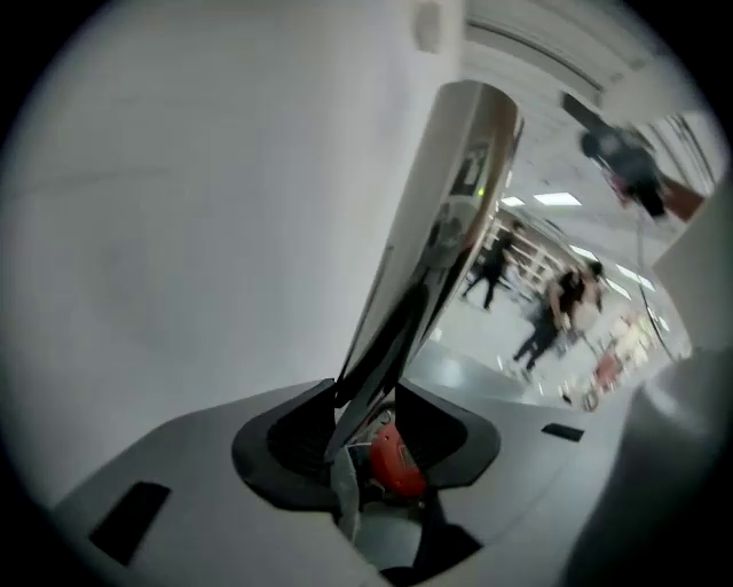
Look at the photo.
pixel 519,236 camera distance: 13 ft
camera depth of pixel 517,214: 13 ft
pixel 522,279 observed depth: 13 ft
